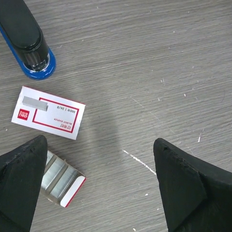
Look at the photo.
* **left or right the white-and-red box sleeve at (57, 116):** left
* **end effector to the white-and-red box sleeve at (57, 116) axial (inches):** 2.3
